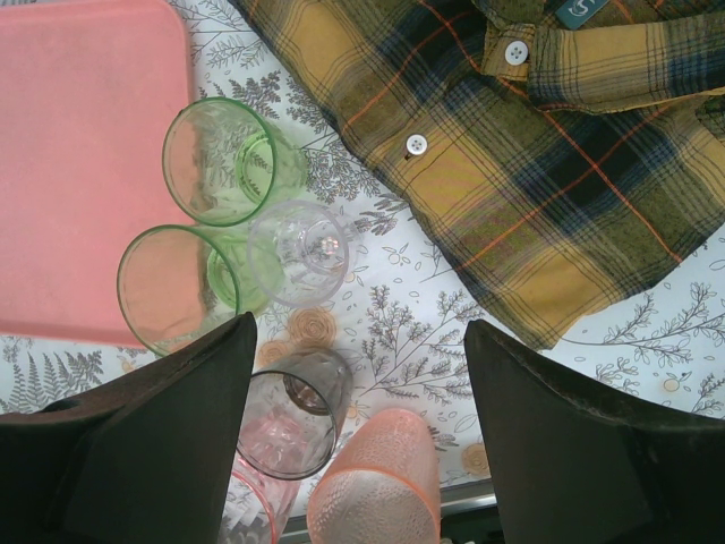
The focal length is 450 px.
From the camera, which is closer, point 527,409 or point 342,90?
point 527,409

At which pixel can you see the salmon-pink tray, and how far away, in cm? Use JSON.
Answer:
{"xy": [79, 170], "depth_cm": 36.5}

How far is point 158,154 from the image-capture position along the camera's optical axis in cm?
34.5

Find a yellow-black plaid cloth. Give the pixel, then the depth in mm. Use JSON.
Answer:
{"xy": [544, 170], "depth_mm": 256}

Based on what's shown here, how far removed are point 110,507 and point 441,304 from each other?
26.7 cm

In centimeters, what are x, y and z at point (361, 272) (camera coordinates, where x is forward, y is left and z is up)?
(32.8, 0.2, -0.2)

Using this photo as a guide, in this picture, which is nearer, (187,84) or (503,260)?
(503,260)

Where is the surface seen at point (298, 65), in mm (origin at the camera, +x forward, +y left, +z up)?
(288, 43, 133)

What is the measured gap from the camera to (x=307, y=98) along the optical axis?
0.316 meters

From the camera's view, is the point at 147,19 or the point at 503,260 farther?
the point at 147,19

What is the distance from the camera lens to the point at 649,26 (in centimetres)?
23.5

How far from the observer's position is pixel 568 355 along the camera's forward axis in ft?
0.995

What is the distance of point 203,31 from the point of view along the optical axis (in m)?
0.325

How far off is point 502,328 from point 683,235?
120 mm

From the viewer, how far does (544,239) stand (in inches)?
10.51

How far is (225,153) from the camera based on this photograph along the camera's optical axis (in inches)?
13.03

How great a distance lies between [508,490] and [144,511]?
0.262ft

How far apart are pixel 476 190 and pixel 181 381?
0.216 meters

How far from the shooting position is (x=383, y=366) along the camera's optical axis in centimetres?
33.5
